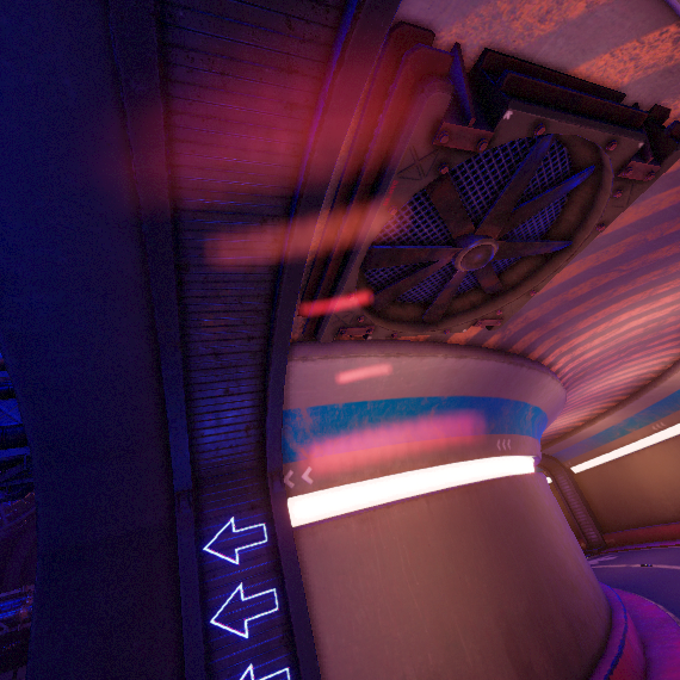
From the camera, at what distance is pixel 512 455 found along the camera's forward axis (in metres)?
16.3

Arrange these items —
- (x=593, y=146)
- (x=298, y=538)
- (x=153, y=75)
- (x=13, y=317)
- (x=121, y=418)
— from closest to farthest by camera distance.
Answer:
(x=153, y=75) → (x=593, y=146) → (x=13, y=317) → (x=121, y=418) → (x=298, y=538)

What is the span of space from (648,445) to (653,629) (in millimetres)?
23000

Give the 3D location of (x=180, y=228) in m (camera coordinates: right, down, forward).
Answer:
(-2.42, -1.70, 5.93)

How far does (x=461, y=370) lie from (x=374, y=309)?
202 inches

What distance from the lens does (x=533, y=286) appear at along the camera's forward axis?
359 inches

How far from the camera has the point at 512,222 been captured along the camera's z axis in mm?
7418

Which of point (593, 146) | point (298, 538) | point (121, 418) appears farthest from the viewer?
point (298, 538)

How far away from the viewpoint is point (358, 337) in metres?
10.2

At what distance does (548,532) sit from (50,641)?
16288 mm

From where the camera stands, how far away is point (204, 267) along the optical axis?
6648 millimetres

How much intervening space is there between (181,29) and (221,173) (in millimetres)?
1712

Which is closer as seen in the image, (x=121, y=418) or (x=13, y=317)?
(x=13, y=317)

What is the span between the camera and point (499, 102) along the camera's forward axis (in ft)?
16.2

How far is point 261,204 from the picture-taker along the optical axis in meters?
5.97

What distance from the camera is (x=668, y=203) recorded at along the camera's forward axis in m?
9.47

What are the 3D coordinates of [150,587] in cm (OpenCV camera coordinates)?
(-396, 521, 811)

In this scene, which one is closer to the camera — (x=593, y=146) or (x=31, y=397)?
(x=593, y=146)

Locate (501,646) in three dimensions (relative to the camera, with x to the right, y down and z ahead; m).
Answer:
(4.59, 8.66, 10.56)

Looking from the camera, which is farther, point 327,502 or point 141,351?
point 327,502

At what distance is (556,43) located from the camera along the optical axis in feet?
17.3

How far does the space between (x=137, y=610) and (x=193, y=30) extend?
32.2ft

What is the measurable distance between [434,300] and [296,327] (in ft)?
11.0
